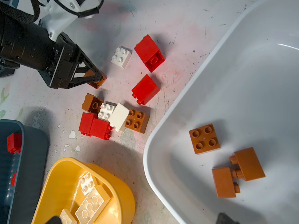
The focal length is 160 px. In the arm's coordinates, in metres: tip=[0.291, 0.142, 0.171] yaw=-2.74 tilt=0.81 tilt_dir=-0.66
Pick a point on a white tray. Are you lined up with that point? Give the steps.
White tray: at (271, 71)
Where the gripper would land if lowered vertically: (184, 190)
Gap right in the picture ≈ 0.123 m
Gap up in the picture ≈ 0.143 m
Picture right, in the arm's axes = (cos(yaw), sin(yaw)) = (cos(-2.74), sin(-2.74)) = (-0.920, -0.391)
Picture up, in the arm's axes = (-sin(yaw), cos(yaw)) = (0.391, -0.920)
Move = gap right * picture right + gap up * picture up = 0.123 * (-0.920, -0.391) + 0.143 * (0.391, -0.920) = (-0.057, -0.180) m
Goal = tip + move = (0.291, 0.142) + (-0.057, -0.180) = (0.234, -0.038) m
Length of the move = sqrt((-0.057)^2 + (-0.180)^2) = 0.189 m
Lined up (within 0.02 m)? 0.189 >= 0.02, so no
